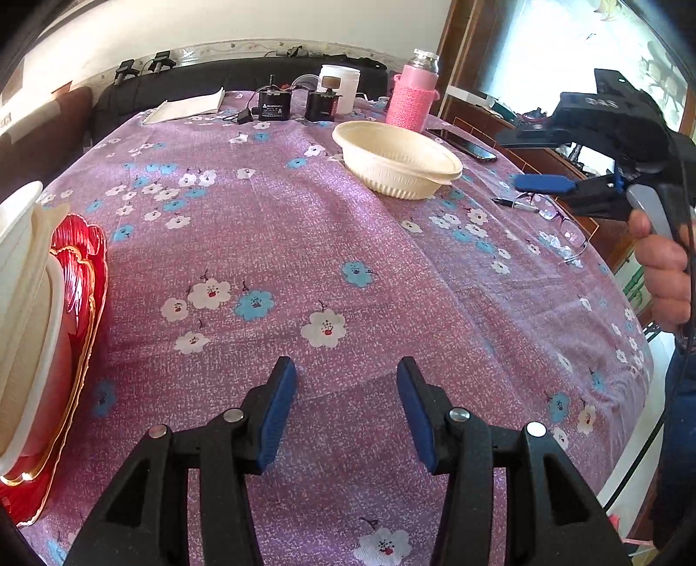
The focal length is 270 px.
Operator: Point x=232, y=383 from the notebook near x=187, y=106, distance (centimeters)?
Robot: 64.9 centimeters
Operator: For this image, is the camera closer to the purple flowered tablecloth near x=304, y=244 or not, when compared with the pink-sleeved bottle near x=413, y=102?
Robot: yes
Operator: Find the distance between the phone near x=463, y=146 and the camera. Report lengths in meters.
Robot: 0.462 meters
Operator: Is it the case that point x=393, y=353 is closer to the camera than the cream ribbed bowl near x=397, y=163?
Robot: yes
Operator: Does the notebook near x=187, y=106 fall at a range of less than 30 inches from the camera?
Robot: yes
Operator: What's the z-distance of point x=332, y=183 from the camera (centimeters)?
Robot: 24.6 centimeters
